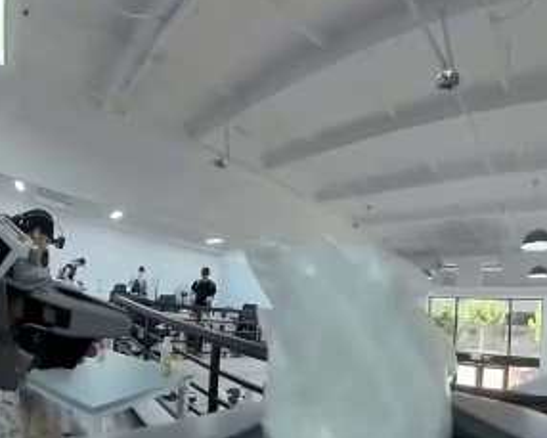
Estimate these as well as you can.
Q: As seen in the photo, which lies farther from the camera: pixel (272, 163) or pixel (243, 125)?
A: Pixel (272, 163)
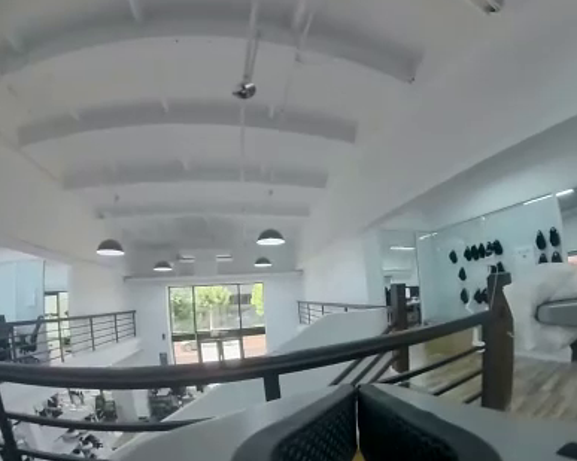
Q: As seen in the photo, which lies farther from the camera: pixel (363, 170) or pixel (346, 281)?
A: Pixel (346, 281)
